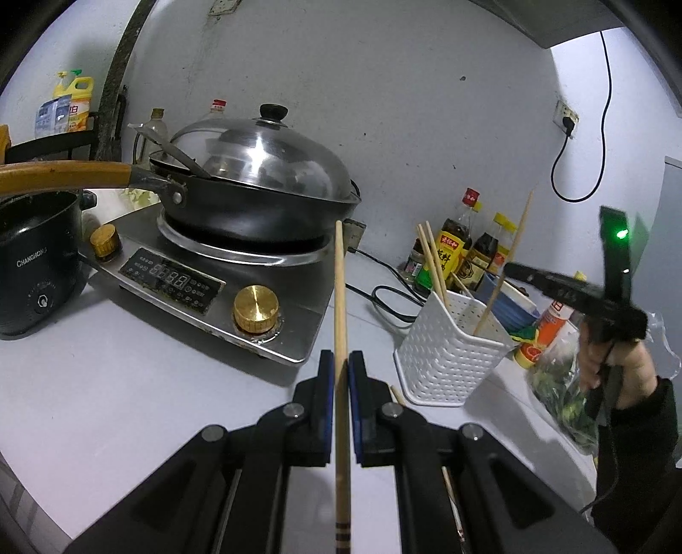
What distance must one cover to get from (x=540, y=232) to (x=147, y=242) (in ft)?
2.890

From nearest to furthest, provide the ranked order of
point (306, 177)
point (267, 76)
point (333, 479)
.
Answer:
1. point (333, 479)
2. point (306, 177)
3. point (267, 76)

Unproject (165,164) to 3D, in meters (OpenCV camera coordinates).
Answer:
(-0.179, -0.132, 0.207)

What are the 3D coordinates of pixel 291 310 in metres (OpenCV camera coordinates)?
(-0.044, 0.018, 0.249)

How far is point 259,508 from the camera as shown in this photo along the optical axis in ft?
0.138

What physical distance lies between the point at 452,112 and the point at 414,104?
95 millimetres

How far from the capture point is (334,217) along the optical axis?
31.5 centimetres

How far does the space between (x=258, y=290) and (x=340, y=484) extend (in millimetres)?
170

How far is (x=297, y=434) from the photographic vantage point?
0.242 ft

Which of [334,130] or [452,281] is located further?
[452,281]

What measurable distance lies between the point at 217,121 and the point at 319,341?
318 millimetres

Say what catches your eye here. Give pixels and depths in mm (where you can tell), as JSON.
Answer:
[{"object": "lidded wok", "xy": [256, 188], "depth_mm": 223}, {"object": "induction cooker", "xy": [205, 281], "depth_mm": 240}, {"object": "power cord", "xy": [384, 298]}, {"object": "wooden chopstick", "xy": [340, 298], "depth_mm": 150}, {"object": "white perforated holder", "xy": [448, 341], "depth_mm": 252}, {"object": "black pot", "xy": [34, 264]}]

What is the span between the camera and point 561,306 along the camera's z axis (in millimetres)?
376

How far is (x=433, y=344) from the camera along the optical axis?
0.276 meters

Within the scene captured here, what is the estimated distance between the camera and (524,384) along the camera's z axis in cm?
39.6

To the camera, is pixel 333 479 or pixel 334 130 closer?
pixel 333 479

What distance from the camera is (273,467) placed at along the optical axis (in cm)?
5.6

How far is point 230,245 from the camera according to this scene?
0.908 feet
